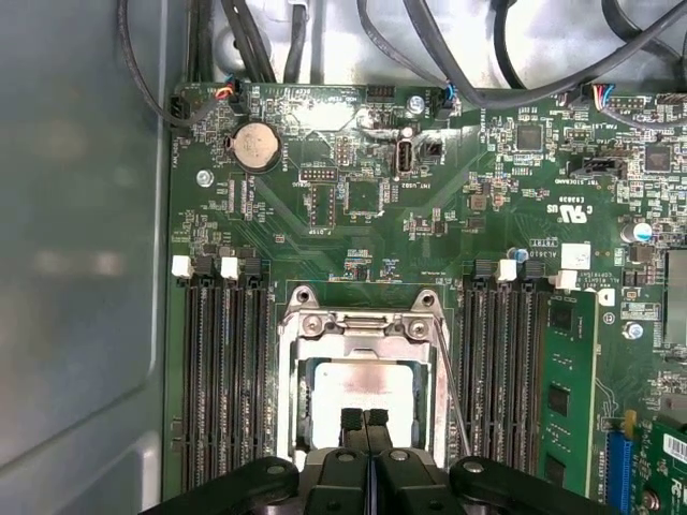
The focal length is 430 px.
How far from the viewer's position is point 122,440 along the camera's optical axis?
6.43 inches

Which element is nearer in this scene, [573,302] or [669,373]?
[573,302]

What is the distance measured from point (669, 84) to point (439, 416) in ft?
0.62

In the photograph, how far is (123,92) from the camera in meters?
0.16

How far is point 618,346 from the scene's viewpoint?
0.19 meters

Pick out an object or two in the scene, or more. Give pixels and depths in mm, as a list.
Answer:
- cpu cover [365,325]: 186 mm

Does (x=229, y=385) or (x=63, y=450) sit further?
(x=229, y=385)

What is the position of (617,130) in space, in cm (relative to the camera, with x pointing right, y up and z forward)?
(12.5, 6.0, 19.0)

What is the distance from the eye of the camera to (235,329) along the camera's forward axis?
190 mm

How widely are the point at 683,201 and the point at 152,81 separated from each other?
9.43 inches

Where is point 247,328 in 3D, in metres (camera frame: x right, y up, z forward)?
(-0.042, -0.030, 0.191)

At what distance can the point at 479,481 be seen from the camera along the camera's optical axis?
0.10 m

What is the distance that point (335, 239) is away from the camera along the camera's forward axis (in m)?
0.19

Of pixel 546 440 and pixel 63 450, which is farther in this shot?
pixel 546 440

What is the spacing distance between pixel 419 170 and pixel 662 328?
13.1 centimetres

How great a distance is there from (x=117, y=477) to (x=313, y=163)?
5.93 inches

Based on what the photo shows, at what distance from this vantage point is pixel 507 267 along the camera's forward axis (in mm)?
172

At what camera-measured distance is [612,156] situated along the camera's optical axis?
0.19m
